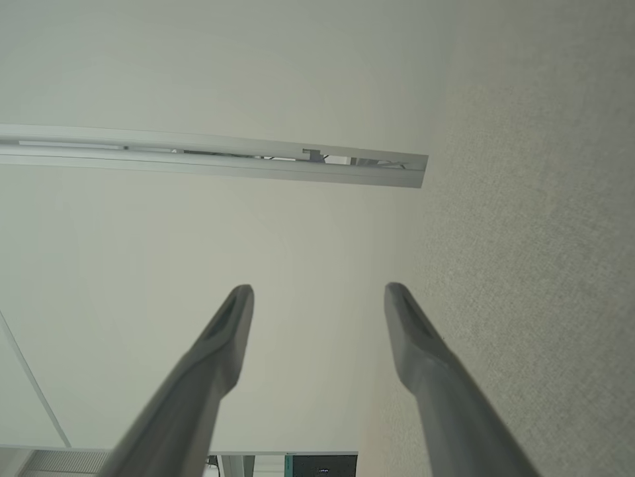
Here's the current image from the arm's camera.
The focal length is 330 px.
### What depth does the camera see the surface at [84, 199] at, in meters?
0.673 meters

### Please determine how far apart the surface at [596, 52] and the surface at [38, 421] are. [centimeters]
133.7 centimeters

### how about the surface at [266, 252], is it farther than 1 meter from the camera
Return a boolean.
false

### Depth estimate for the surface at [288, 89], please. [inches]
24.3 inches

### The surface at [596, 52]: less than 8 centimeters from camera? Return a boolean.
false

